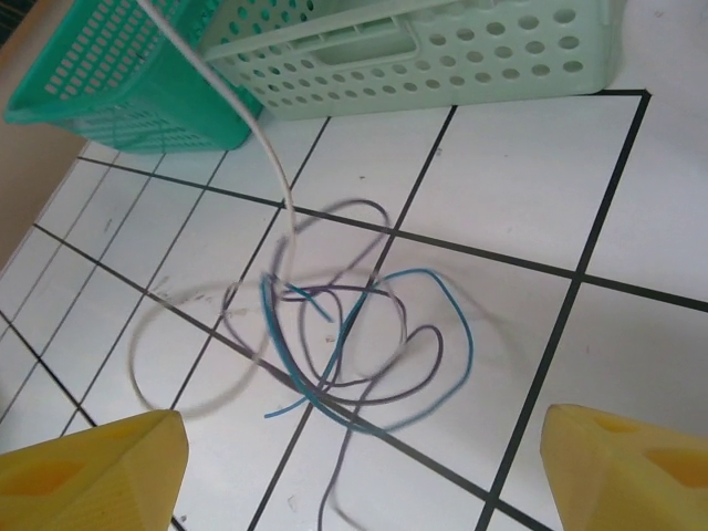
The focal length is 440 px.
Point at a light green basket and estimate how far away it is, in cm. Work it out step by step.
Location: (313, 58)
Edge pixels: (208, 59), (613, 59)
Size in the image = 613 - 208 = 405 px
Physical size ≈ 23.1 cm
Distance = focal length · physical size / size in the image = 440 · 23.1 / 405 = 25.1 cm
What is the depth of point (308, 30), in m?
0.23
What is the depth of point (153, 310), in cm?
33.9
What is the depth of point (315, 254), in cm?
27.5
